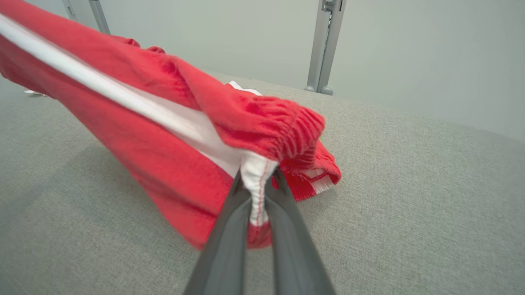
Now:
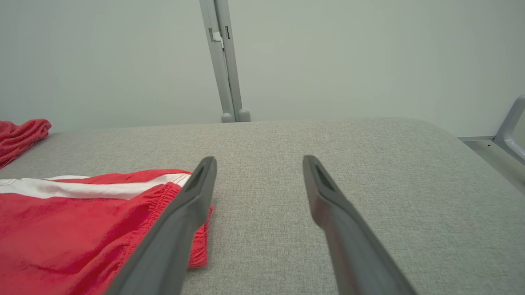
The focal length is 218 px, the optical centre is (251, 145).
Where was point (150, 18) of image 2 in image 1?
out of view
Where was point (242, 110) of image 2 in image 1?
[326, 87]
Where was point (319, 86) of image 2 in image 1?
[419, 83]
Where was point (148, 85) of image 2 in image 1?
[245, 41]
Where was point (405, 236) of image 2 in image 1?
[492, 240]
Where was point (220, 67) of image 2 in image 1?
[320, 38]
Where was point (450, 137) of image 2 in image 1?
out of view
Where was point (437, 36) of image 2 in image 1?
out of view
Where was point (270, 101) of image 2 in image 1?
[359, 85]
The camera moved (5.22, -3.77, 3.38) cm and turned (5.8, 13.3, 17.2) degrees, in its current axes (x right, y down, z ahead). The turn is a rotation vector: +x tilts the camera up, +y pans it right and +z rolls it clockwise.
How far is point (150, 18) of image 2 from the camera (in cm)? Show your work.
Match in image 1: out of view, so can't triangulate
Depth by eye ~ 58.1 cm
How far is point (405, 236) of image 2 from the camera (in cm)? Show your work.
Match in image 1: (492, 240)
Lens distortion: too large to triangulate
Depth by eye ~ 19.5 cm
